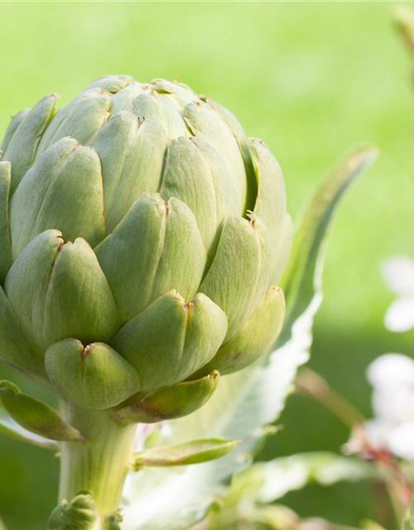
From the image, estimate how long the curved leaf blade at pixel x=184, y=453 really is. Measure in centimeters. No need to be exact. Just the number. 4
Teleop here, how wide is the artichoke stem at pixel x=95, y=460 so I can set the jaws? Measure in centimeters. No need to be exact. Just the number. 2
